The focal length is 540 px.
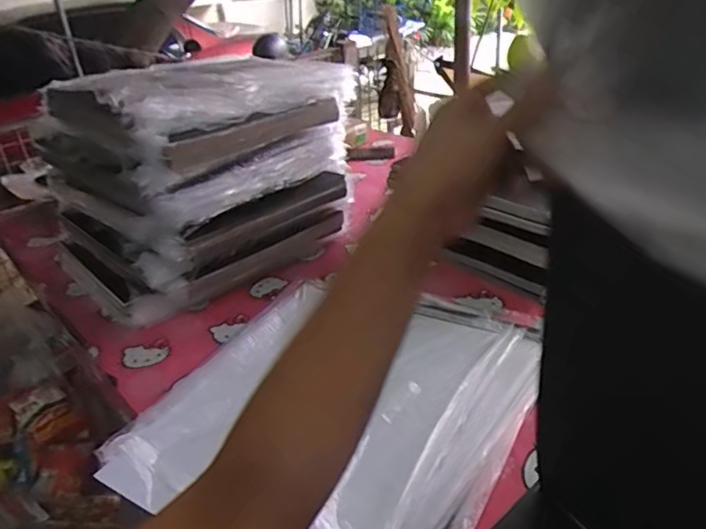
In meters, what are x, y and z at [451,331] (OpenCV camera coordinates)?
(0.161, 0.109, 0.884)

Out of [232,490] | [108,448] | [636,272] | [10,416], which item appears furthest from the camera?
[10,416]

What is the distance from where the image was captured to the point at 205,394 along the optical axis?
0.80m

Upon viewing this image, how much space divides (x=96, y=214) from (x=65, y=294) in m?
0.21

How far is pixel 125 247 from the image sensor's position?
3.240 ft

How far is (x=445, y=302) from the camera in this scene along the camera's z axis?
37.33 inches

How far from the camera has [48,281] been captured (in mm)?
1223

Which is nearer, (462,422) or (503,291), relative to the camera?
(462,422)

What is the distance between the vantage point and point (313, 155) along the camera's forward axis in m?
1.13

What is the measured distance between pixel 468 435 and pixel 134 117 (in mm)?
732

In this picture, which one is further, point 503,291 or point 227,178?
point 503,291

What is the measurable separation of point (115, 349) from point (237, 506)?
0.79 m

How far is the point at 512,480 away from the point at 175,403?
1.550ft

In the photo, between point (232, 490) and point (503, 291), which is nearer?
point (232, 490)

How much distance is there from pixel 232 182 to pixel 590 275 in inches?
28.31

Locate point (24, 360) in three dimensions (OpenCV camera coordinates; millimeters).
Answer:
(-828, 242, 1371)

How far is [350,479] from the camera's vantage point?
2.209 ft

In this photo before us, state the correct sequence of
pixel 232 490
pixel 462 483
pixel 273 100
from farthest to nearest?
pixel 273 100, pixel 462 483, pixel 232 490

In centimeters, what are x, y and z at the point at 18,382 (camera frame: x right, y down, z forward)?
(-86.8, 30.7, 141.3)

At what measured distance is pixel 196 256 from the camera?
98.4 centimetres

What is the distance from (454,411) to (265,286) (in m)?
0.51

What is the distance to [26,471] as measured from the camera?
4.004ft

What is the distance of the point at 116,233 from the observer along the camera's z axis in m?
1.00
